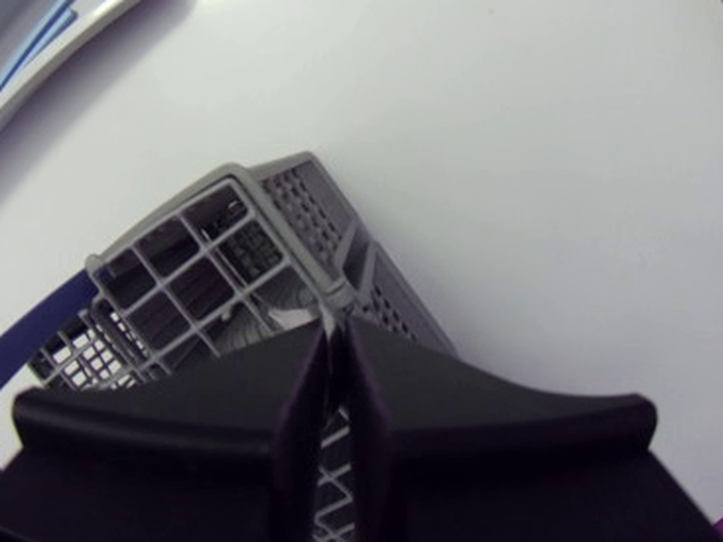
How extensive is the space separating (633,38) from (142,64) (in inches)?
11.85

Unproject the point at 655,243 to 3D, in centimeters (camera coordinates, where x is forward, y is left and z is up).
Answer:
(24.2, -18.8, 1.1)

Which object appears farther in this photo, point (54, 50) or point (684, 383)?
point (684, 383)

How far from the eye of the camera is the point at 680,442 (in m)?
0.294

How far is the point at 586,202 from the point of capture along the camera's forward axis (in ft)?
0.780

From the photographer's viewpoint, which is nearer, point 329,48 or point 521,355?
point 329,48

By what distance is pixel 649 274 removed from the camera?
24.9cm

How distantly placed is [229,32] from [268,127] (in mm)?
62

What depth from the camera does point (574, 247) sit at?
24.7 centimetres

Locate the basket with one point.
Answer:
(197,265)

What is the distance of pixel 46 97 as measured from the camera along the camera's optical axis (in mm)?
239

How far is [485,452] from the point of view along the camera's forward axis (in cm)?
4.0

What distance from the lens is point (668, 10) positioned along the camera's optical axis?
193 millimetres

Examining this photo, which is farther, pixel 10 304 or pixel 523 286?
pixel 10 304

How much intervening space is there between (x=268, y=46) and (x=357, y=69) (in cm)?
5.2

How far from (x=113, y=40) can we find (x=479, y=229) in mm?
257

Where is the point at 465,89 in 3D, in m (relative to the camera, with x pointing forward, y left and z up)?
(0.223, -0.058, 0.097)

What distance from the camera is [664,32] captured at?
7.81 inches
